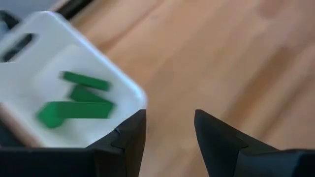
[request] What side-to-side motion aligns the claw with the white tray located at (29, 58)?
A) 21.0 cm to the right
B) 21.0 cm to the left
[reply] B
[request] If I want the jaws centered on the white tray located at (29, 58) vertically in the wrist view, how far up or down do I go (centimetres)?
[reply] 1.7 cm up
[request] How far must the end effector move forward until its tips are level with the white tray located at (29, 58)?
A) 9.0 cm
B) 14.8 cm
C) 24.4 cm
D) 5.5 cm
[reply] B
